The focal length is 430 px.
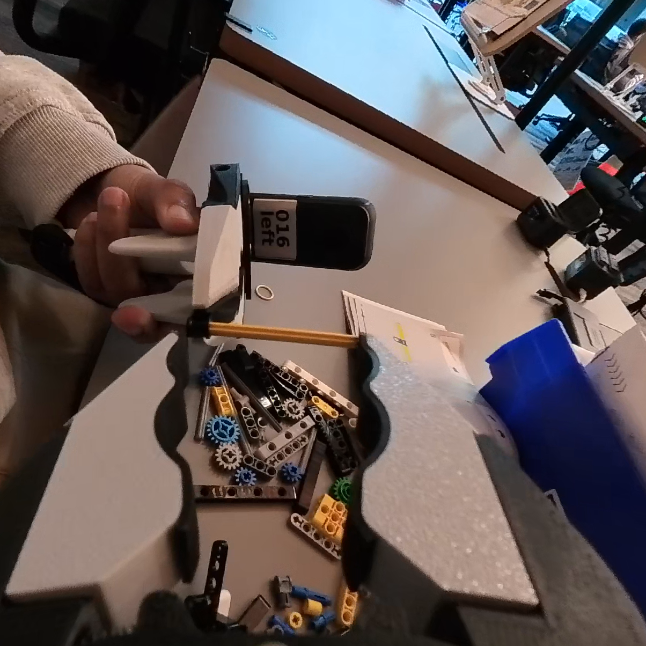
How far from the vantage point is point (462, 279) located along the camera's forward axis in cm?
58.2

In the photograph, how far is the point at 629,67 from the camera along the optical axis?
8.579ft

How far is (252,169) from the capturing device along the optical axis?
1.658 feet

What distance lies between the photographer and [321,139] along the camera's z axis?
656mm

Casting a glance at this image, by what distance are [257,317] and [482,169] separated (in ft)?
2.114

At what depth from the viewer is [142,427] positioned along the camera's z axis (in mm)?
85

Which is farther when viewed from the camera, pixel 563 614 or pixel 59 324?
pixel 59 324

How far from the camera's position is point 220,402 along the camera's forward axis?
0.888 feet

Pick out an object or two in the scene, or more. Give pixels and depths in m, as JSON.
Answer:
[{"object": "blue bin", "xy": [585, 459], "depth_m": 0.307}, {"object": "grey table", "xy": [401, 202], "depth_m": 0.646}, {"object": "axle", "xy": [280, 333], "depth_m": 0.149}, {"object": "instruction booklet", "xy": [401, 330], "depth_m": 0.434}]

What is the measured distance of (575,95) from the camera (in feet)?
9.499

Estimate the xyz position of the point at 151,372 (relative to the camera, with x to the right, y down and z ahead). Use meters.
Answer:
(-0.044, 0.013, 0.103)

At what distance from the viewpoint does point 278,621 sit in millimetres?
204

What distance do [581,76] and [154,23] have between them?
2.673m

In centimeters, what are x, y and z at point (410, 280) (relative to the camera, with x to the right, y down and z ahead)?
(9.3, -4.2, 51.3)

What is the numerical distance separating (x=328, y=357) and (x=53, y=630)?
1.041ft

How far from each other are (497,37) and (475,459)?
127.4 cm
